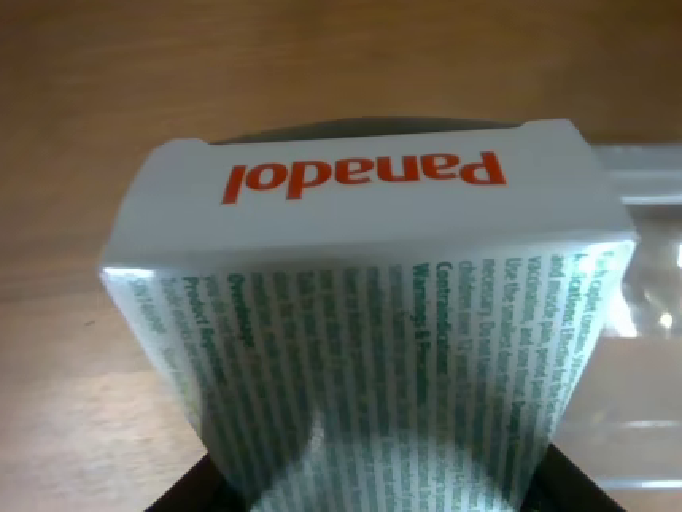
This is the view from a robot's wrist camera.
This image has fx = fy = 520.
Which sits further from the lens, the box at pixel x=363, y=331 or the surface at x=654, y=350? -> surface at x=654, y=350
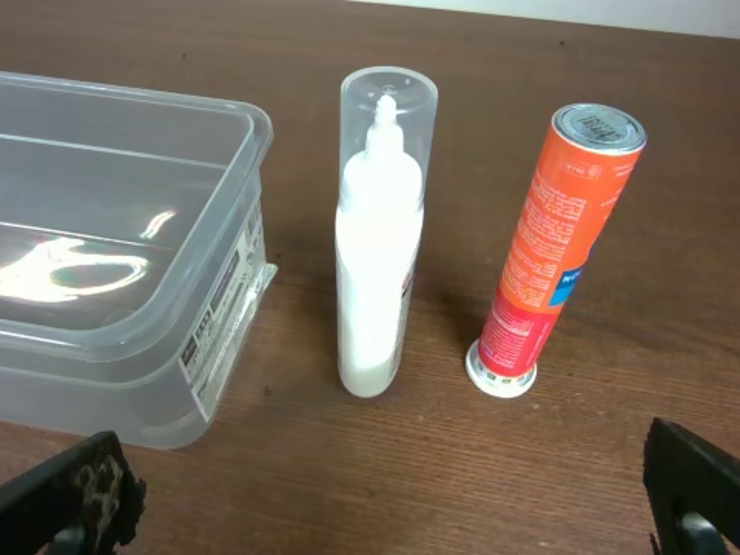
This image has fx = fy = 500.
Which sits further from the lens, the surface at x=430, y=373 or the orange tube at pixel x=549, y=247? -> surface at x=430, y=373
